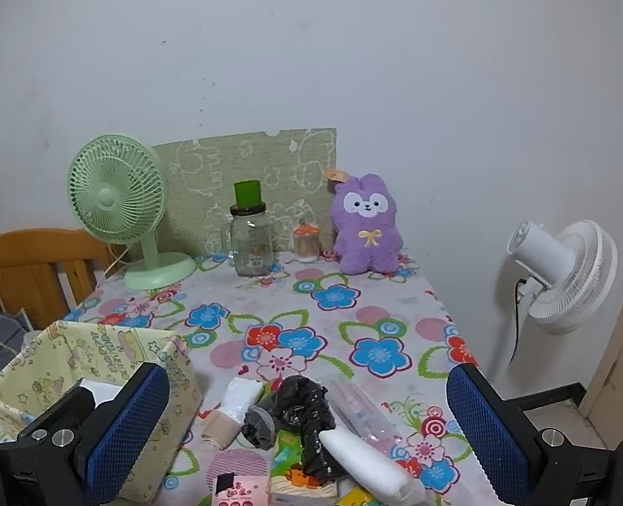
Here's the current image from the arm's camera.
Distance of the point at [51, 242] from camera < 0.5 metres? (yes/no)
No.
From this vantage point, how far off is the point at [297, 403] (meters)? Number only.
0.262
Say whether the point at [306, 180] is located less than 1 metre from the camera that shot this. (yes/no)
Yes.
What is the distance between the camera and the point at [200, 383] (meters)? Number only.
0.375
What distance is the point at [109, 55] from the camera at (meters)? Number only.
0.620
Is the point at [290, 102] farther from the camera than the point at [567, 412], or is it the other way around?
point at [567, 412]
Find the real distance, not the image one, between the point at [290, 102] and the point at [51, 242]. [meters] Number only.
0.779
